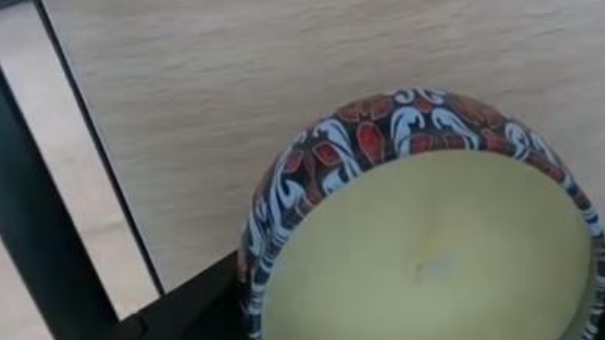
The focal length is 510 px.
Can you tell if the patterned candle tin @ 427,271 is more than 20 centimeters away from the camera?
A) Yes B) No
B
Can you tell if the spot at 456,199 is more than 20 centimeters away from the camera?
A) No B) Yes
A
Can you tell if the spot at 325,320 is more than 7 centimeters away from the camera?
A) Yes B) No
A
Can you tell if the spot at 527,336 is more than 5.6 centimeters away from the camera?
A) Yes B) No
A
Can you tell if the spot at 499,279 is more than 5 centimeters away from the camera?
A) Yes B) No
A
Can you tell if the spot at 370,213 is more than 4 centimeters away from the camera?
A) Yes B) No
A
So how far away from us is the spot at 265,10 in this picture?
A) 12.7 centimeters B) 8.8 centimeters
B
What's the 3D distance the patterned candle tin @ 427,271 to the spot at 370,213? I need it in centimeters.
1.7 centimeters.
